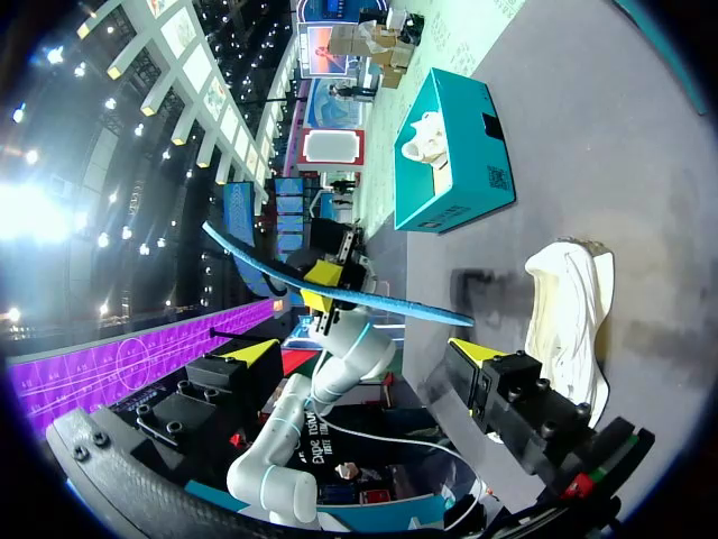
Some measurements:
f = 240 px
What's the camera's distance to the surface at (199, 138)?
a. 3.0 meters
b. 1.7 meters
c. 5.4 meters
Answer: c.
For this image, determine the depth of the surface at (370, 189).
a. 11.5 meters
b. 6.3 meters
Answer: b.
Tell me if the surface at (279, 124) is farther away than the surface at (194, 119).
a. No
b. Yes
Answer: b.
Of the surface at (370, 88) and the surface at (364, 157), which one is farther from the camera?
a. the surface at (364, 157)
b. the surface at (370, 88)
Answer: a.
